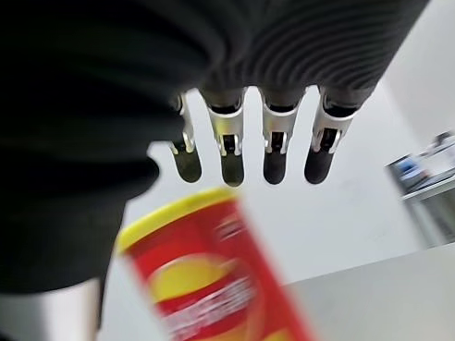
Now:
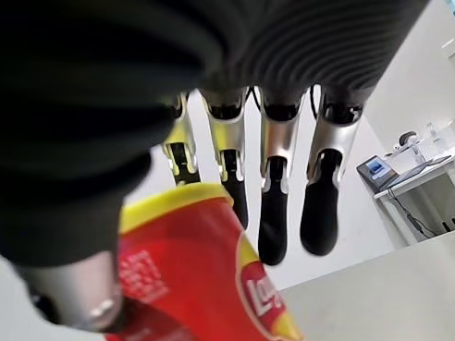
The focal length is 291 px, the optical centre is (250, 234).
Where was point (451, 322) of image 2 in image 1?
[447, 322]
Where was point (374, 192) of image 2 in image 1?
[402, 193]
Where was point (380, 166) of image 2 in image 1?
[412, 167]
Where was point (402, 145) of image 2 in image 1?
[438, 146]
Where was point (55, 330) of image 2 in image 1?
hidden
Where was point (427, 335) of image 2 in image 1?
[423, 331]
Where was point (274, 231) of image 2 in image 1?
moved
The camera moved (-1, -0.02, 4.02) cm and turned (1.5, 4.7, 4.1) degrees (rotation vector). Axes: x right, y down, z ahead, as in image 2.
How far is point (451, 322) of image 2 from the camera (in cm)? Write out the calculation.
Match in image 1: (447, 322)
Lens distortion: small
Corrected for the turn = (447, 322) rotated by (-1.5, -4.7, -4.1) degrees = (421, 313)
Shift in x = 421 - 451 = -30 px
Pixels from centre = 421 - 250 = 171 px
Depth = (focal length * move right - pixels from centre * move ahead) / shift = (291 * (-1) - 171 * 4.02) / (-30) = (-291 - 687.42) / (-30) = -978.42 / (-30) = 32.6 cm
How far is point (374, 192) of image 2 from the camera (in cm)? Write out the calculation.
Match in image 1: (402, 193)
Lens distortion: small
Corrected for the turn = (402, 193) rotated by (-1.5, -4.7, -4.1) degrees = (369, 193)
Shift in x = 369 - 374 = -5 px, too small to triangulate
Depth ~ 171.5 cm
